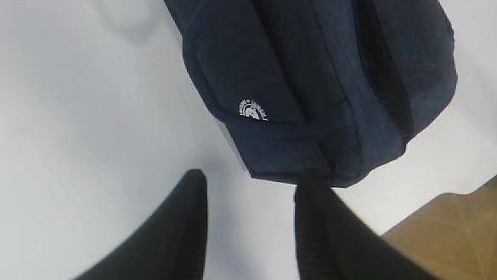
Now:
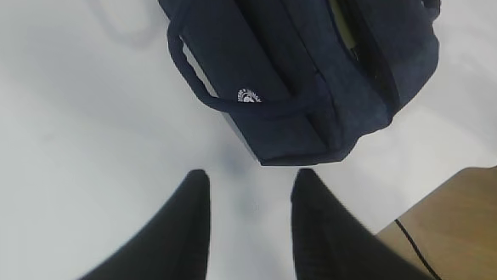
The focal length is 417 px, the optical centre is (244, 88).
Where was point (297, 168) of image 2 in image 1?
[285, 182]
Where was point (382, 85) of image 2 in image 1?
[398, 115]
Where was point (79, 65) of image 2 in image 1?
[67, 53]
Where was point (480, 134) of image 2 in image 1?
[458, 161]
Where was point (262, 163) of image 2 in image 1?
[253, 176]
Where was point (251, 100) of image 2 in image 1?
[255, 112]
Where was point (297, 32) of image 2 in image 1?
[328, 55]
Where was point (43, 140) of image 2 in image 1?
[20, 133]
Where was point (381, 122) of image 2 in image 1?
[395, 153]
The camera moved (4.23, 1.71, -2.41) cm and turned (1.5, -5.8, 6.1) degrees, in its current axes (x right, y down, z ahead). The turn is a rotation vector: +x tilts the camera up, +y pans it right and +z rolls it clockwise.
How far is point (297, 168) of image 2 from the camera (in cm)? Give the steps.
Match in image 1: (285, 182)
Lens distortion: small
With the camera's turn undone = (285, 182) rotated by (-1.5, 5.8, -6.1) degrees = (339, 188)
Shift in x = 339 - 297 = 42 px
Pixels from centre = 339 - 244 = 95 px
Depth = (focal length × move right - pixels from centre × move ahead) / shift = (417 × 4.23 - 95 × (-2.41)) / 42 = (1763.91 - (-228.95)) / 42 = 1992.86 / 42 = 47.4 cm
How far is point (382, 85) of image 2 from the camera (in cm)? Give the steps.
Match in image 1: (398, 115)
Lens distortion: small
With the camera's turn undone = (398, 115) rotated by (-1.5, 5.8, -6.1) degrees = (451, 108)
Shift in x = 451 - 382 = 69 px
Pixels from centre = 451 - 244 = 207 px
Depth = (focal length × move right - pixels from centre × move ahead) / shift = (417 × 4.23 - 207 × (-2.41)) / 69 = (1763.91 - (-498.87)) / 69 = 2262.78 / 69 = 32.8 cm
